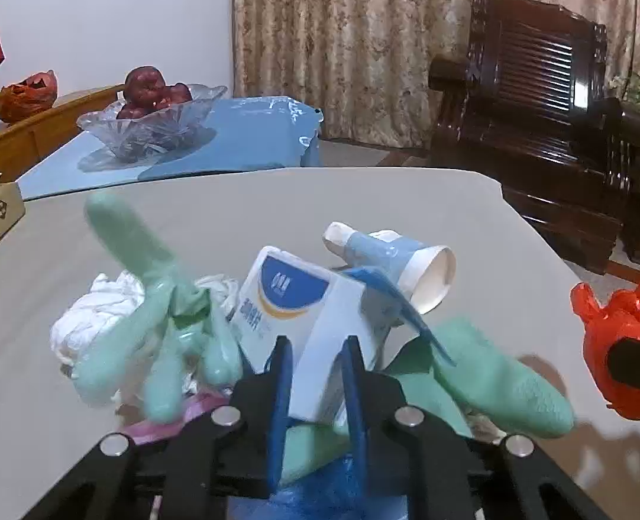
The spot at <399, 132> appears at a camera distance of 206.2 cm.
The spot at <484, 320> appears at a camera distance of 23.7 cm.
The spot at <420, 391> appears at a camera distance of 12.4 cm.
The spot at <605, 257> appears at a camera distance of 102.5 cm.
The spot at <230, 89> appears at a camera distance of 230.1 cm.
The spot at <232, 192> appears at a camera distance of 40.9 cm.
